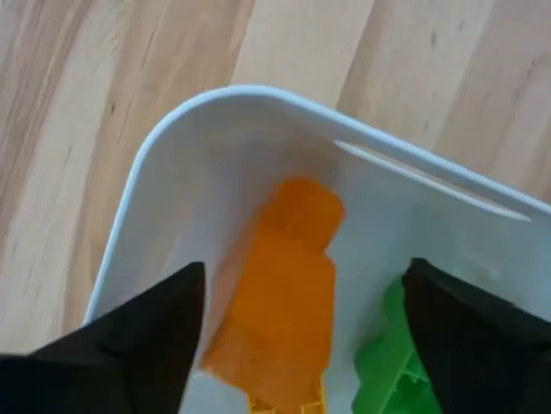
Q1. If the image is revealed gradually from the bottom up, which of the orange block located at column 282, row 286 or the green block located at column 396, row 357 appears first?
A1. the green block

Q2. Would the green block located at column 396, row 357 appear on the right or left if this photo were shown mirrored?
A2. left

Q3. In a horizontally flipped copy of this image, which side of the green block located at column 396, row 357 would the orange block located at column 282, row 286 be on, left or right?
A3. right

